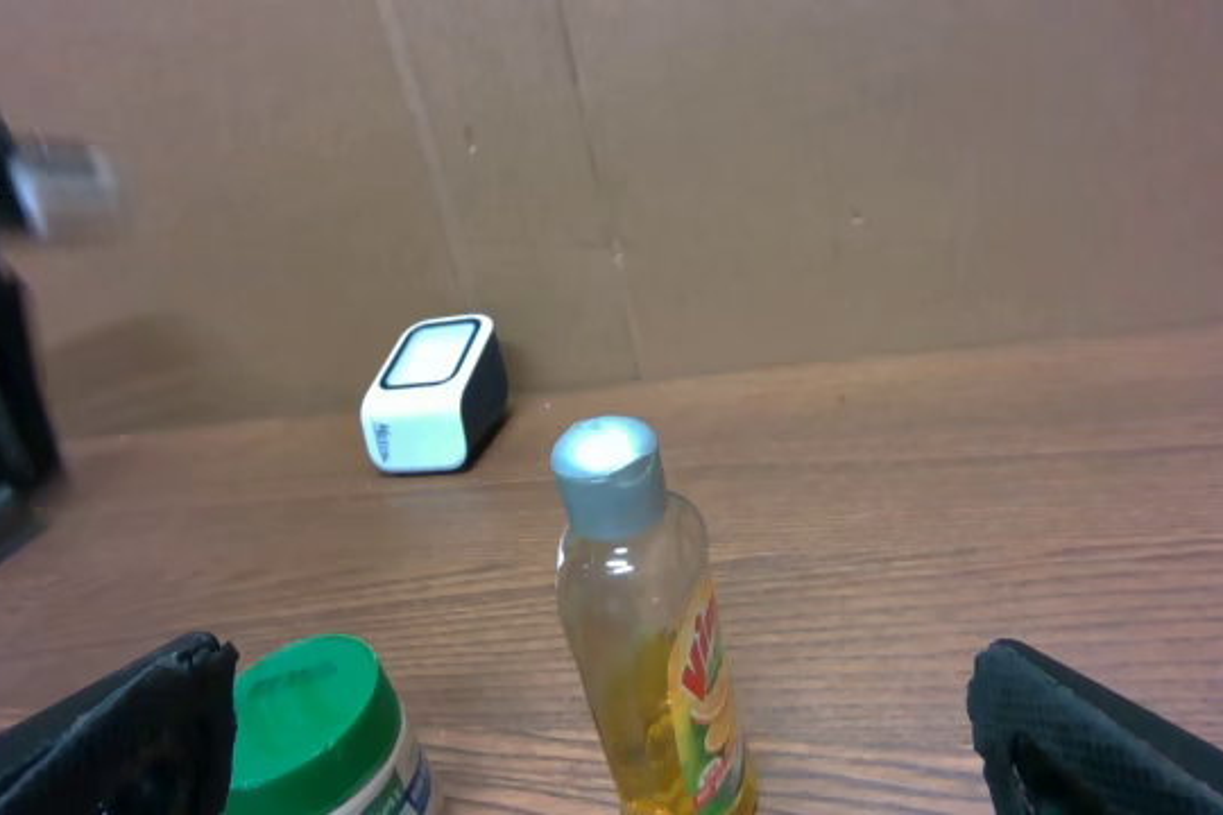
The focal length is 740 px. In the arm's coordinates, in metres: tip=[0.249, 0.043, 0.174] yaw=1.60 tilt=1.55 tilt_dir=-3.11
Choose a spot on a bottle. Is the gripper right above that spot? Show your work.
Bottle: pixel (635, 580)
Going straight down, the gripper lands: below the picture
Gap right in the picture ≈ -0.009 m
Gap up in the picture ≈ 0.097 m
Picture right, in the arm's axes = (cos(yaw), sin(yaw)) = (cos(1.60), sin(1.60)) = (-0.029, 1.000)
Picture up, in the arm's axes = (-sin(yaw), cos(yaw)) = (-1.000, -0.029)
Move = gap right · picture right + gap up · picture up = -0.009 · (-0.029, 1.000) + 0.097 · (-1.000, -0.029) = (-0.097, -0.012) m
New position = tip + move = (0.249, 0.043) + (-0.097, -0.012) = (0.152, 0.031) m
Distance to move = √((-0.097)² + (-0.012)²) = 0.098 m
Lined up (within 0.02 m)? 0.098 ≥ 0.02, so no
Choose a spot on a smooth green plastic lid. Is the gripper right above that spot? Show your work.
Smooth green plastic lid: pixel (318, 709)
Going straight down, the gripper lands: below the picture
Gap right in the picture ≈ -0.129 m
Gap up in the picture ≈ 0.110 m
Picture right, in the arm's axes = (cos(yaw), sin(yaw)) = (cos(1.60), sin(1.60)) = (-0.029, 1.000)
Picture up, in the arm's axes = (-sin(yaw), cos(yaw)) = (-1.000, -0.029)
Move = gap right · picture right + gap up · picture up = -0.129 · (-0.029, 1.000) + 0.110 · (-1.000, -0.029) = (-0.106, -0.132) m
New position = tip + move = (0.249, 0.043) + (-0.106, -0.132) = (0.143, -0.089) m
Distance to move = √((-0.106)² + (-0.132)²) = 0.169 m
Lined up (within 0.02 m)? 0.169 ≥ 0.02, so no
